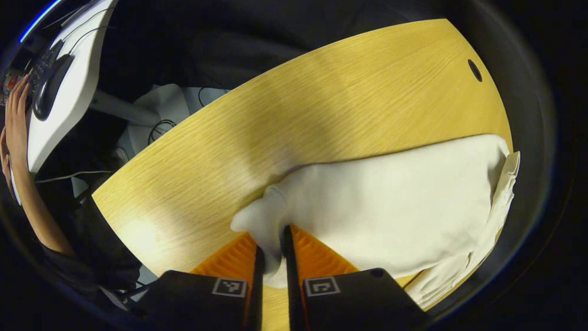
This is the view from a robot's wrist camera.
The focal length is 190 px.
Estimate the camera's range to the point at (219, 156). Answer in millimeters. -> Estimated at 135 millimetres.
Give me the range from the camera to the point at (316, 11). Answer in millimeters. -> I'd estimate 414 millimetres.
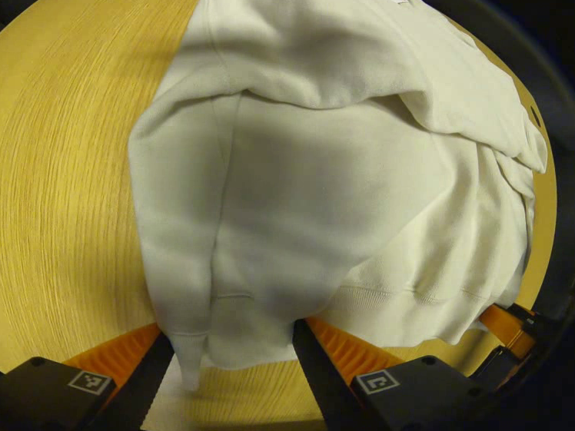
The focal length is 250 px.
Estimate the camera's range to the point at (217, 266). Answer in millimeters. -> Estimated at 134 millimetres.
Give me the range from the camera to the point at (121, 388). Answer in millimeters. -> I'd estimate 52 millimetres.
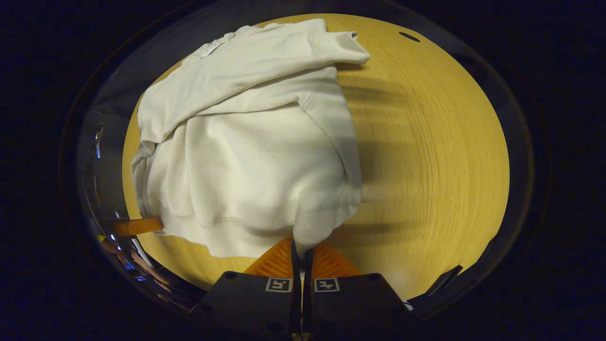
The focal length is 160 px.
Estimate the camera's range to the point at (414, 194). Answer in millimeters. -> Estimated at 125 millimetres.
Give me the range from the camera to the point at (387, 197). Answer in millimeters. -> I'd estimate 131 millimetres.
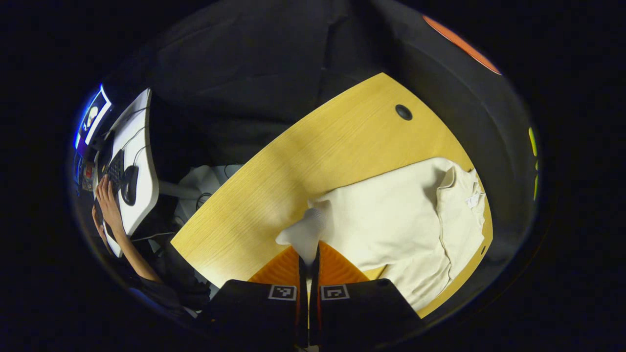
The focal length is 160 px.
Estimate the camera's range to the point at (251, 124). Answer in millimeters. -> Estimated at 758 millimetres.
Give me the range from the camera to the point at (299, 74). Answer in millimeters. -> I'd estimate 484 millimetres.
